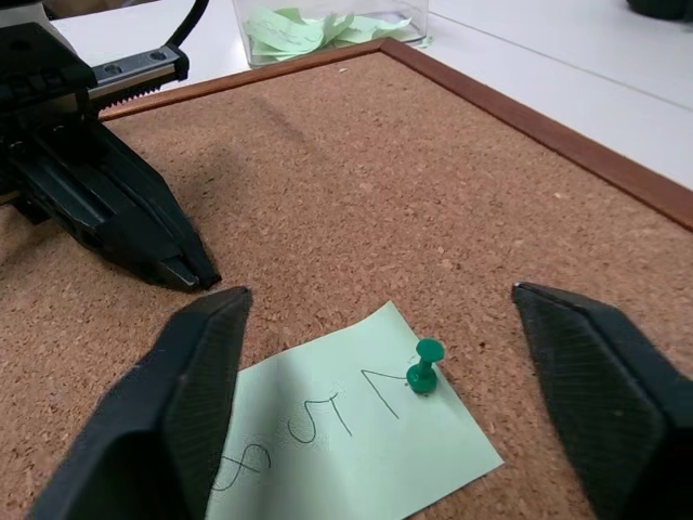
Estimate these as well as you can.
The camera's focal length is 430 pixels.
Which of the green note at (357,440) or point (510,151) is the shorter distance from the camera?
The green note at (357,440).
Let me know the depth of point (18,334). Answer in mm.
Approx. 137mm.
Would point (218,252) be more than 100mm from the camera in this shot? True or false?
True.
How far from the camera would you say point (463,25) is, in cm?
Approx. 37.3cm.
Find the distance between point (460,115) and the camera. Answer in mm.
Approx. 218mm.
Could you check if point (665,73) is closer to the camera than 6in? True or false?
False.
